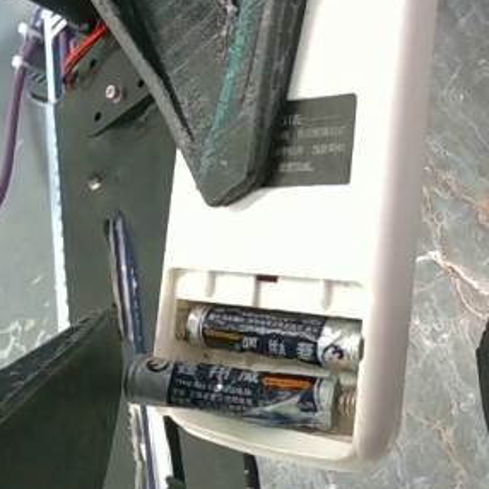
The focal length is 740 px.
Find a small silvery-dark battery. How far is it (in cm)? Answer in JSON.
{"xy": [313, 339], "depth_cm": 13.5}
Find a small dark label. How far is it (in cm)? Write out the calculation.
Pixel: (318, 118)
Endpoints: (309, 184), (314, 99)
Span in the image = √((314 - 309)² + (184 - 99)²) = 85 px
True span ≈ 1.6 cm
Distance = focal length · true span / span in the image = 740 · 1.6 / 85 = 13.9 cm
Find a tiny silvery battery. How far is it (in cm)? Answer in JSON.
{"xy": [288, 400], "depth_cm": 13.5}
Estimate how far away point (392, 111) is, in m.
0.130
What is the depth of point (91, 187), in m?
0.434
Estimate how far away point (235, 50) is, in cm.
14.0
